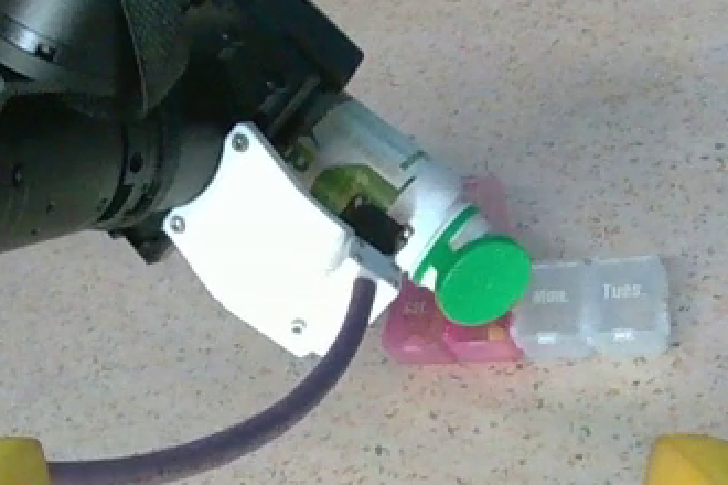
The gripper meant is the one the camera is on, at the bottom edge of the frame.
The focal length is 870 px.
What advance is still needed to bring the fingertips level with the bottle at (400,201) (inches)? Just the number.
8.0

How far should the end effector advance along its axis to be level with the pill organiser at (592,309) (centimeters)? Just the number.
20.6

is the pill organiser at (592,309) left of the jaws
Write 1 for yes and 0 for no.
0

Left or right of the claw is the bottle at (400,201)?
right

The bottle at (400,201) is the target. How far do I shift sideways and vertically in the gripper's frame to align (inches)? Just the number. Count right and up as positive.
[0.9, -3.1]

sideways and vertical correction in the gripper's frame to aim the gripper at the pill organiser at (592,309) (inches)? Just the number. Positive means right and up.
[3.9, -5.0]

